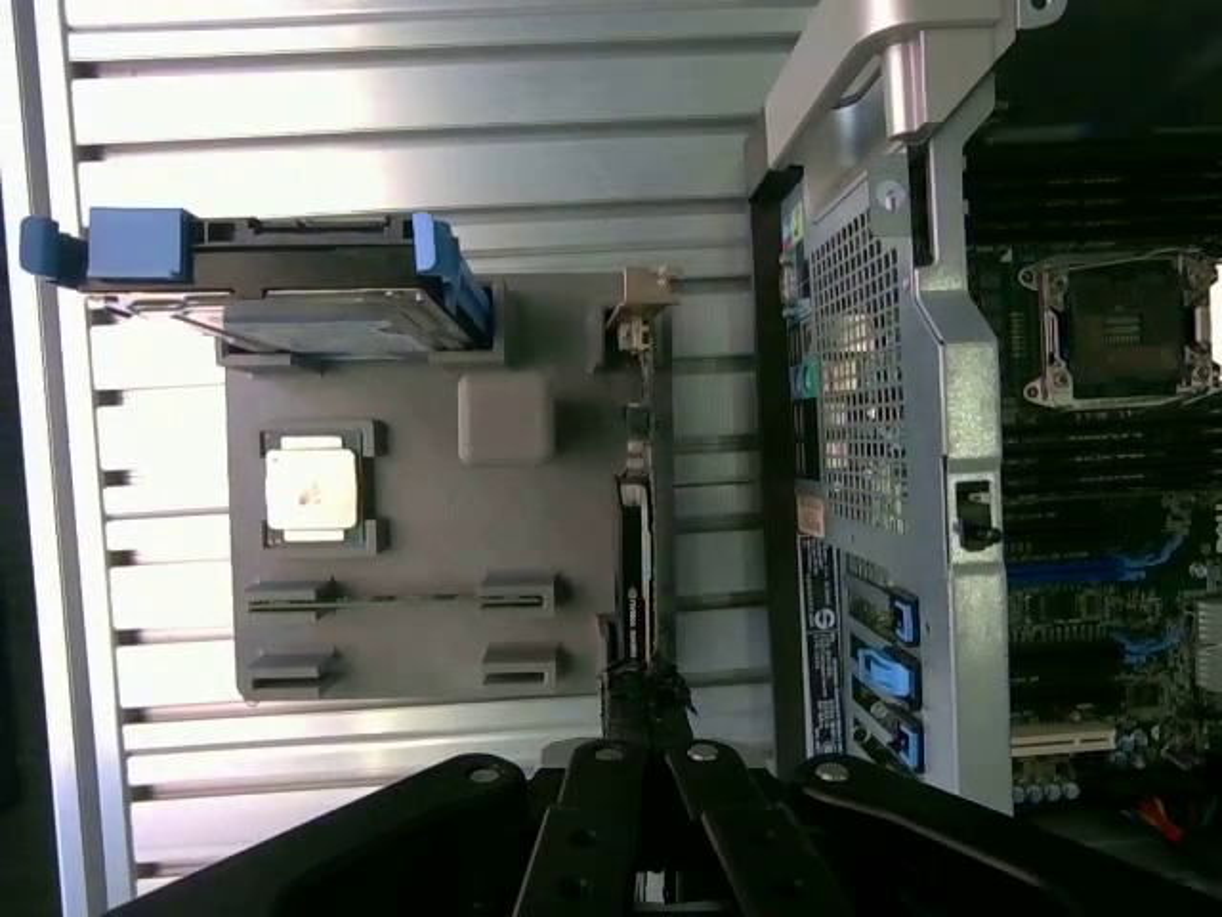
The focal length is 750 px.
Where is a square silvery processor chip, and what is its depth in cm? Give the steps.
Position in the image: (312, 482)
Edge pixels: (266, 494), (358, 494)
Size in the image = 358 - 266 = 92 px
Actual size ≈ 4.3 cm
Depth = focal length · actual size / size in the image = 750 · 4.3 / 92 = 35.1 cm
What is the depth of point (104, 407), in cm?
37.1
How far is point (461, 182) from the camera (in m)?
0.37
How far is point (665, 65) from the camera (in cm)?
37.1
